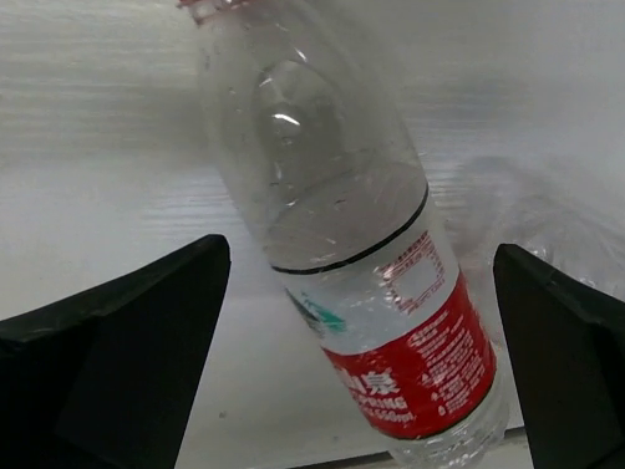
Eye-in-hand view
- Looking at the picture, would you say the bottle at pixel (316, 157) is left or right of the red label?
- left
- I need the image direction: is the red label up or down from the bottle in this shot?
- down
